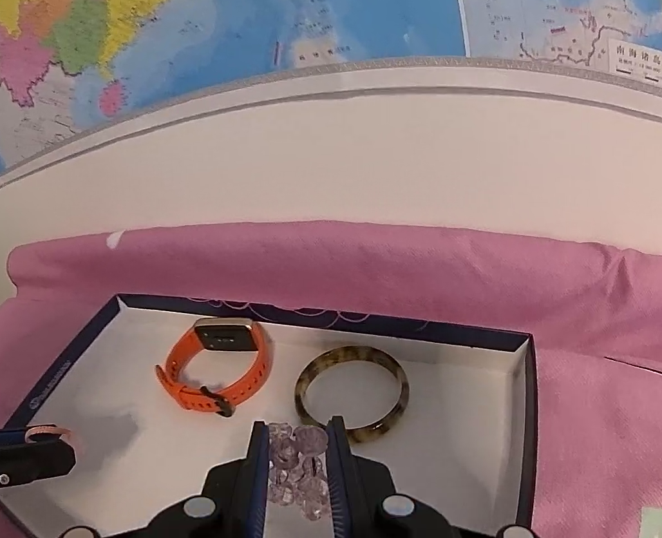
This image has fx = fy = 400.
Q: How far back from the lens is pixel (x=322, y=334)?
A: 23.1 cm
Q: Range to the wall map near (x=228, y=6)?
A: 21.8 cm
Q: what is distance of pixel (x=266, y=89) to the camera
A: 24.9 cm
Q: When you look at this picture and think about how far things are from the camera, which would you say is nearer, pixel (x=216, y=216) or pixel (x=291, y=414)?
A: pixel (x=291, y=414)
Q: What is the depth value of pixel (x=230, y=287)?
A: 32.6 cm
